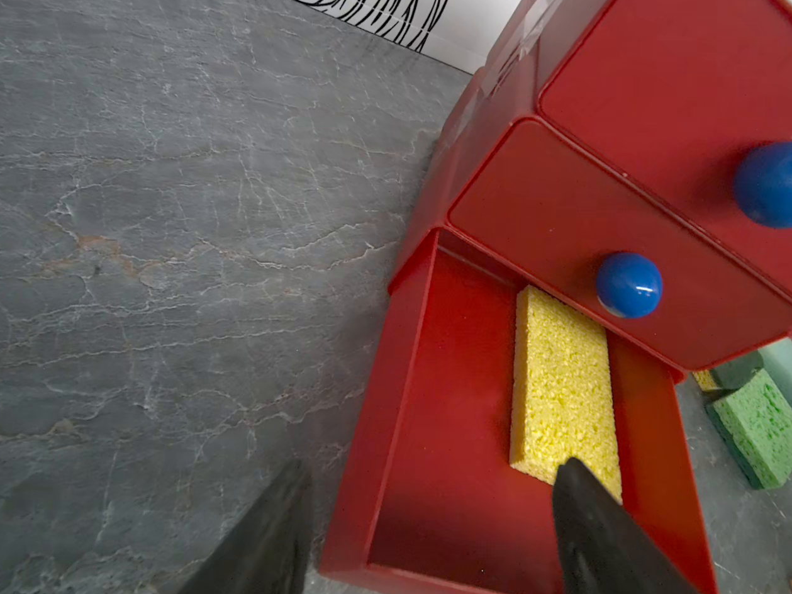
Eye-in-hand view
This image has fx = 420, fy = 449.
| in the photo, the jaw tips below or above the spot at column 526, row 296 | below |
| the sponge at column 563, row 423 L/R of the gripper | right |
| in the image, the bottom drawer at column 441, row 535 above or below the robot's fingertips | below |
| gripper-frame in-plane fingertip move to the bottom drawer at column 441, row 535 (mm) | right: 5, then down: 135 |
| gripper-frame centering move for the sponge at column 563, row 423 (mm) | right: 84, then down: 132 |
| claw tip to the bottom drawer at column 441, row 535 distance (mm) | 150 |
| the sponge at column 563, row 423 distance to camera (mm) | 268 |
